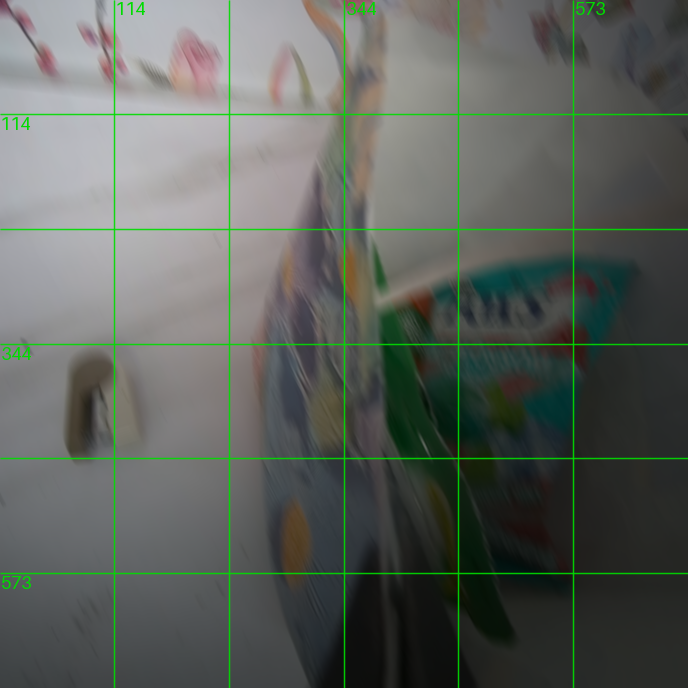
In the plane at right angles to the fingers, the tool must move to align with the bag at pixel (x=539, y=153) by 67 millimetres to the right and 79 millimetres up.
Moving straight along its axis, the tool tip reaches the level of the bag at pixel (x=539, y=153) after 131 millimetres.
